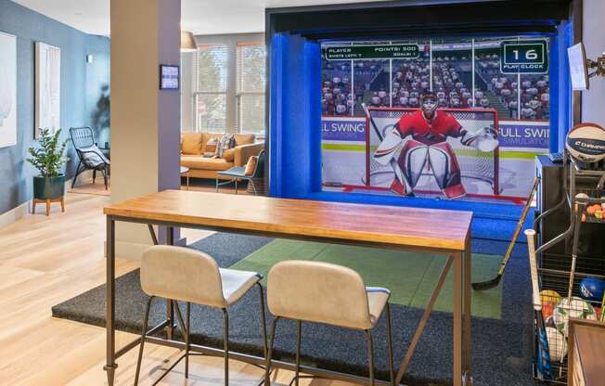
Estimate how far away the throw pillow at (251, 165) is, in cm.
835.2
